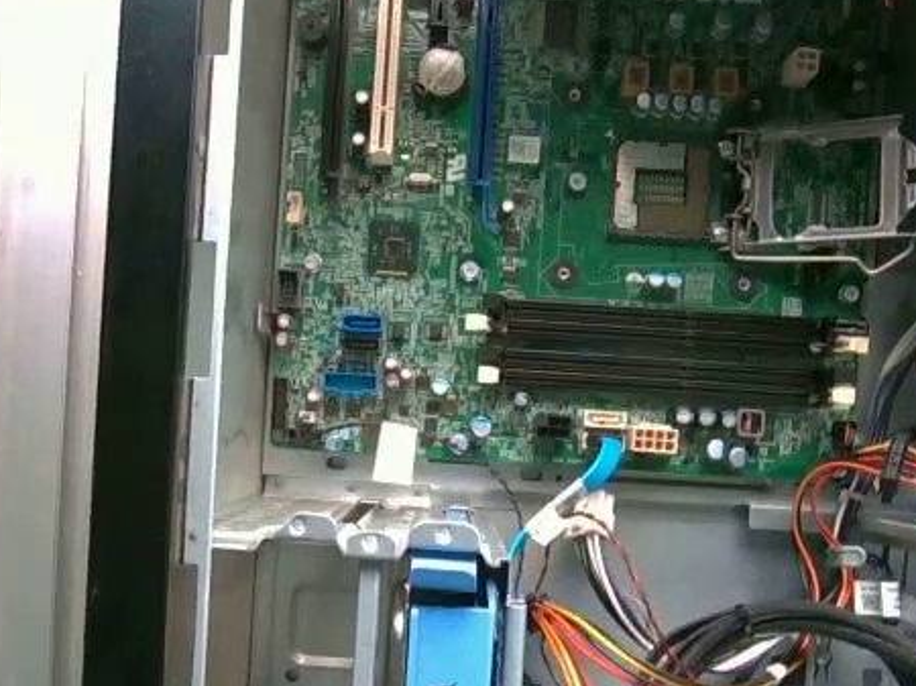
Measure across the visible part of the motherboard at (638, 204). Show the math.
Real size: about 24.4 cm
Edges: (286, 191), (886, 214)
Size in the image = sqrt((886 - 286)^2 + (214 - 191)^2) = 600 px
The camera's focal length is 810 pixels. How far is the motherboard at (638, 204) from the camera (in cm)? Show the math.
Depth = focal length * real size / size in the image = 810 * 24.4 / 600 = 32.9 cm
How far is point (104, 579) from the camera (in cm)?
18.6
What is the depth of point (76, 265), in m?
0.366
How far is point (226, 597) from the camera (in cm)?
30.9
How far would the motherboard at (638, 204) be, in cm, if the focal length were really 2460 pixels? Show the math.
Depth = focal length * real size / size in the image = 2460 * 24.4 / 600 = 100.0 cm
